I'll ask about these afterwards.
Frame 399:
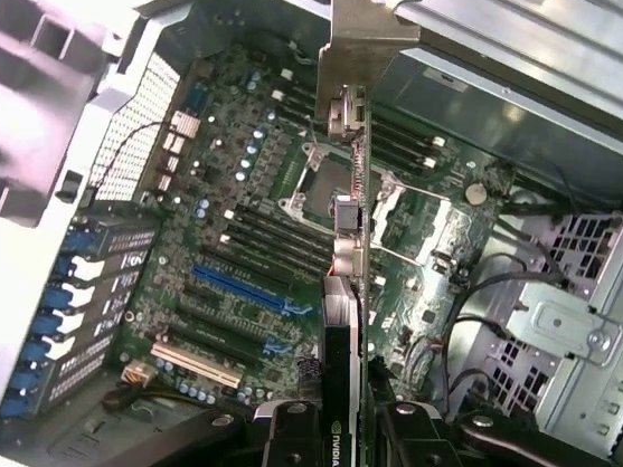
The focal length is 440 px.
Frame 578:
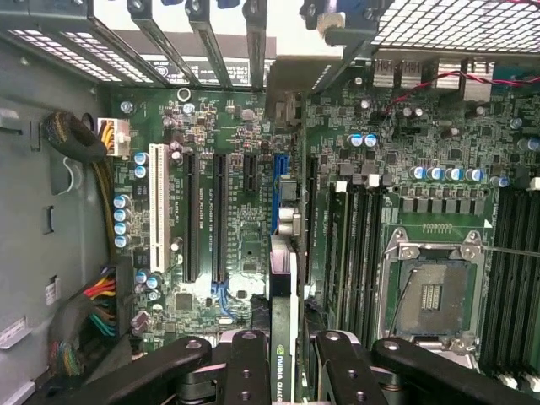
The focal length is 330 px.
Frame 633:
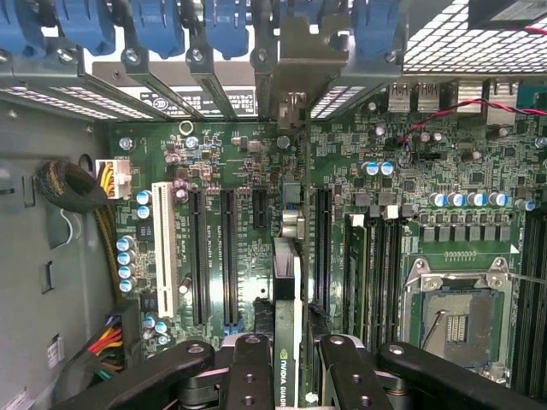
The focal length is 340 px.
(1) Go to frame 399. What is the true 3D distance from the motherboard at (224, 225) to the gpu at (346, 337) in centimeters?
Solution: A string stretched from the motherboard at (224, 225) to the gpu at (346, 337) would measure 29.5 cm.
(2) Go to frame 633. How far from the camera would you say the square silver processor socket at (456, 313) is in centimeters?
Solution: From where the picture was taken, the square silver processor socket at (456, 313) is about 23.2 cm away.
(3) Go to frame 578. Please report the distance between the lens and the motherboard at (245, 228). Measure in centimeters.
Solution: The z-distance from the camera to the motherboard at (245, 228) is 23.6 cm.
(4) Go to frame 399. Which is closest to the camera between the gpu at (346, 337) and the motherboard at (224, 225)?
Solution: Weighing the gpu at (346, 337) against the motherboard at (224, 225) for camera distance, the nearer is the gpu.
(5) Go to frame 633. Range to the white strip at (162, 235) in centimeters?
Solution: Seen from the camera, the white strip at (162, 235) lies at a depth of 21.0 cm.
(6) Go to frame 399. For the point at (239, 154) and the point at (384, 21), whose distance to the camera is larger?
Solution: Comparing the point at (384, 21) and the point at (239, 154), the more distant object is the point at (239, 154).
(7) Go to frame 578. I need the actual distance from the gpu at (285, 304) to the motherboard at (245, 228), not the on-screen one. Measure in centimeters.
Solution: Going straight from the gpu at (285, 304) to the motherboard at (245, 228) covers 11.1 cm.
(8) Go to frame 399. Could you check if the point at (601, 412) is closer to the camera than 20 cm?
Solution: No
